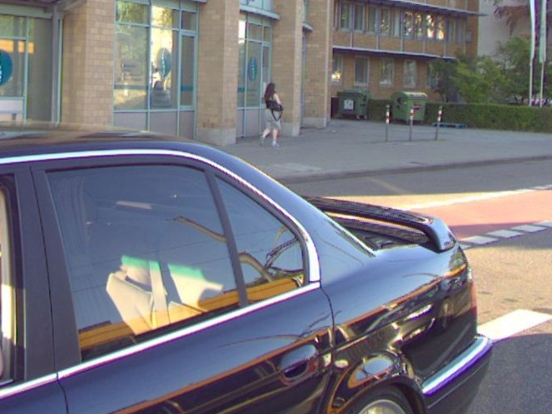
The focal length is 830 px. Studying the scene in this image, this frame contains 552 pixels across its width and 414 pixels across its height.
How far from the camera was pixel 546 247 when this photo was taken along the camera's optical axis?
9445 millimetres

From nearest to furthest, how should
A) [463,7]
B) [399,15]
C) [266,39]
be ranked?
1. [266,39]
2. [399,15]
3. [463,7]

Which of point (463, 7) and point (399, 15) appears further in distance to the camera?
point (463, 7)

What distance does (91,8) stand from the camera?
15.9 m

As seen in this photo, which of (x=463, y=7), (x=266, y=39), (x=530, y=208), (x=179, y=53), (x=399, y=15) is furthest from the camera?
(x=463, y=7)

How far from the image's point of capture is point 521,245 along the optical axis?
31.4 ft

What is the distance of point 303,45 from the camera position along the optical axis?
87.2 ft

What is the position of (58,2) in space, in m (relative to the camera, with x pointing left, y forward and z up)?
(4.07, 15.24, 3.73)

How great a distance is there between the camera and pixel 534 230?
34.9 ft

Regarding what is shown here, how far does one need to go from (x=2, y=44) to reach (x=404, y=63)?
1723 inches

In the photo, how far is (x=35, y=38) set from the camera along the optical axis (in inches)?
634

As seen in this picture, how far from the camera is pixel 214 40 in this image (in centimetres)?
2089

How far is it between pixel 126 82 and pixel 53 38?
3127 millimetres

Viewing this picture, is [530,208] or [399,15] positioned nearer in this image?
[530,208]

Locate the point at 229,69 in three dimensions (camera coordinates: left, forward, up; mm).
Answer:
(1137, 21100, 3297)

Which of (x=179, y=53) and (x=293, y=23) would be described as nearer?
(x=179, y=53)

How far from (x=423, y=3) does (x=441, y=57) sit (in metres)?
4.67

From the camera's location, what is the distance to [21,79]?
51.2 ft

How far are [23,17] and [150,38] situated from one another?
413 cm

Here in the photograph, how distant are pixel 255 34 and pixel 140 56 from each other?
8255 millimetres

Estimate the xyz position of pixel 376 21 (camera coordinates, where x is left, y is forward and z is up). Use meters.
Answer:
(-6.05, 53.29, 11.01)

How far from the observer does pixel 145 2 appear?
62.0 ft

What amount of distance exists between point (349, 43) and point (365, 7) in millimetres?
5324
